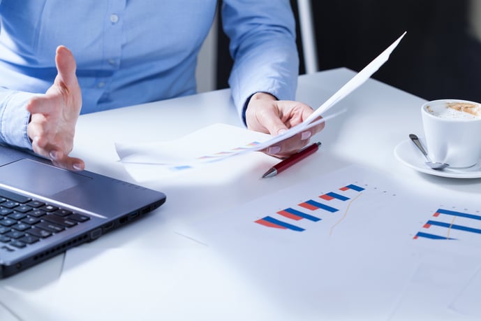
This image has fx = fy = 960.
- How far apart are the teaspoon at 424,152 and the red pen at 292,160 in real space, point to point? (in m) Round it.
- Around 0.2 m.
